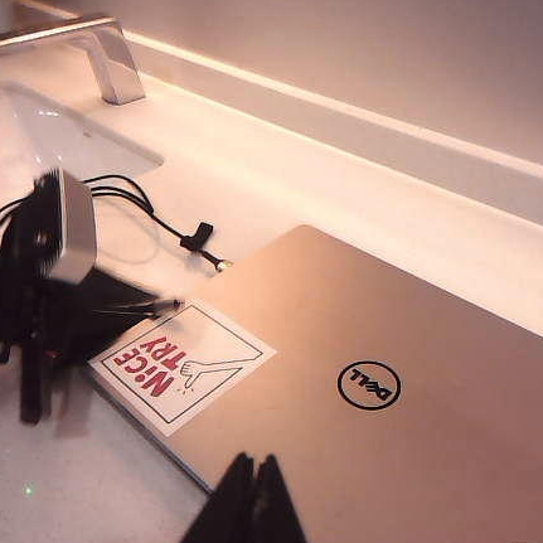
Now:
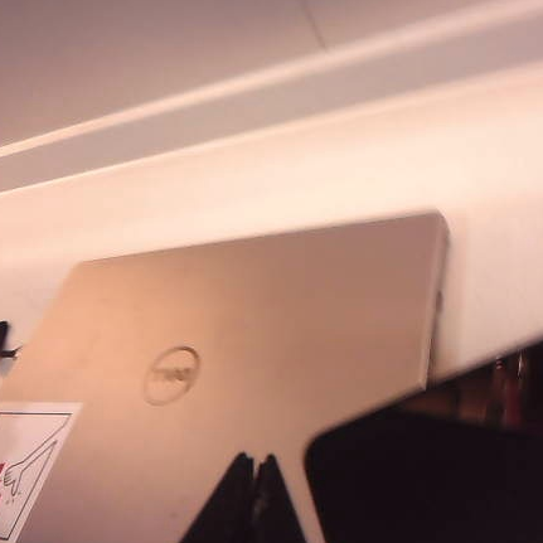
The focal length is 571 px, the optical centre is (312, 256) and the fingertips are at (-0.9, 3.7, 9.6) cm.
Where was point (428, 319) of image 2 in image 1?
out of view
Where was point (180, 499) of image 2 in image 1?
[350, 506]
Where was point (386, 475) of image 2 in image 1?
out of view
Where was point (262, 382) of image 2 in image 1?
[458, 453]
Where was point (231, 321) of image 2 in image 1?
[441, 376]
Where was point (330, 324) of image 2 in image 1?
out of view
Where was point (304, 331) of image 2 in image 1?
[514, 436]
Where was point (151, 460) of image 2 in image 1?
[329, 448]
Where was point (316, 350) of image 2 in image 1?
[522, 463]
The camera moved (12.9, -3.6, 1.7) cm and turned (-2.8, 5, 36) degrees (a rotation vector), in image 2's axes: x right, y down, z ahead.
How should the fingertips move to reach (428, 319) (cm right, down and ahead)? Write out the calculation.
In image 1: out of view, so can't triangulate
Estimated depth ≈ 29.8 cm
Right of the camera = (x - centre x) × depth / focal length = (428 - 312) × 29.8 / 571 = 6.1 cm
Down from the camera = (y - centre y) × depth / focal length = (319 - 256) × 29.8 / 571 = 3.3 cm
From the fingertips = (right, down, depth) - fingertips = (6.1, 3.3, 29.8) - (-0.9, 3.7, 9.6) = (7.0, -0.4, 20.2) cm
If I closed now, would that point be between the fingertips? no
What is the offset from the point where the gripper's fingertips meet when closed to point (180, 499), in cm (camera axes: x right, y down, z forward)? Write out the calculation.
In image 1: (350, 506)
Lens distortion: small
Corrected for the turn = (350, 506) rotated by (2.8, -5, -36) degrees = (430, 420)
Disparity in x = 430 - 180 = 250 px
Pixels from centre = 430 - 312 = 118 px
Depth = (focal length × move right - pixels from centre × move ahead) / disparity = (571 × 12.9 - 118 × 1.7) / 250 = (7365.9 - 200.6) / 250 = 7165.3 / 250 = 28.7 cm
Right of the camera = (x - centre x) × depth / focal length = (180 - 312) × 28.7 / 571 = -6.6 cm
Down from the camera = (y - centre y) × depth / focal length = (499 - 256) × 28.7 / 571 = 12.2 cm
From the fingertips = (right, down, depth) - fingertips = (-6.6, 12.2, 28.7) - (-0.9, 3.7, 9.6) = (-5.7, 8.5, 19.1) cm
If I closed now, would that point be between the fingertips? no
